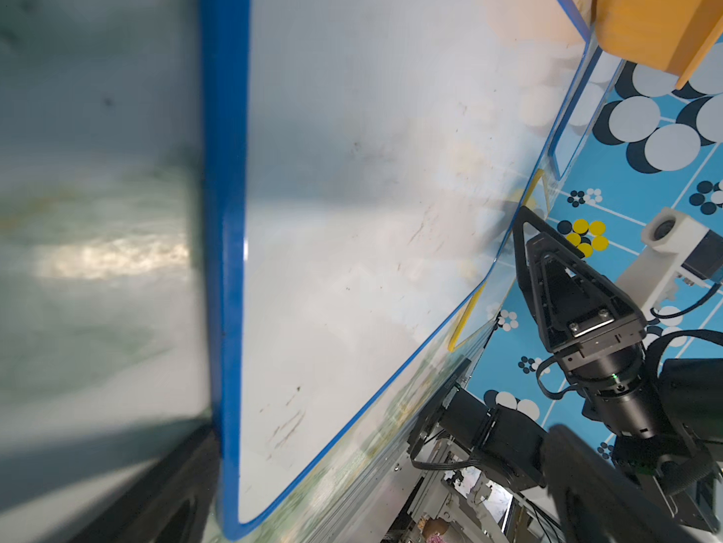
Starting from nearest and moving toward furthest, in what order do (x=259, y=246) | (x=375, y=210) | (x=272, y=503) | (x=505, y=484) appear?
(x=259, y=246), (x=375, y=210), (x=272, y=503), (x=505, y=484)

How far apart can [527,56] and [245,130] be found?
174mm

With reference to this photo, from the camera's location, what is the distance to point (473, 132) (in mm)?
157

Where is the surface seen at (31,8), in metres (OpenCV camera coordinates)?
(-0.039, -0.029, 0.039)

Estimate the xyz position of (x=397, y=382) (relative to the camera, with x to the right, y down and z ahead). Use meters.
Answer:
(0.031, 0.085, 0.278)

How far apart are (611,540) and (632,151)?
30.31 inches

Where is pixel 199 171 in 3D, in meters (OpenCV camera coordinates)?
(-0.031, -0.018, 0.064)

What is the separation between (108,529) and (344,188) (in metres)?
0.085

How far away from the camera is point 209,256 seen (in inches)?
2.98

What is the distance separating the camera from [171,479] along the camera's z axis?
0.078 meters

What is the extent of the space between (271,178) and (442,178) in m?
0.098

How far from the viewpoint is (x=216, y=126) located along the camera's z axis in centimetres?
6.1

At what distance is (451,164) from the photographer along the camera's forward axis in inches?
6.05

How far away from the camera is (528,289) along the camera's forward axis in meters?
0.317

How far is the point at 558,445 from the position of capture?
8.8 centimetres

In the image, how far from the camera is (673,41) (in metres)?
0.197

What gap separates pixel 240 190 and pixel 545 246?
28.3 cm

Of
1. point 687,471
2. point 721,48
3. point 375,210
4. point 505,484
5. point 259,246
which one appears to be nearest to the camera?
point 259,246

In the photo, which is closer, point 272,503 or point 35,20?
point 35,20

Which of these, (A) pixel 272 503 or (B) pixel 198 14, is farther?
(A) pixel 272 503

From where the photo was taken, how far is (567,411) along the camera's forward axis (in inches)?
29.15

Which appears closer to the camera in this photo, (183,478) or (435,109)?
(183,478)

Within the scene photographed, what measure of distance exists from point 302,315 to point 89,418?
5.5 centimetres
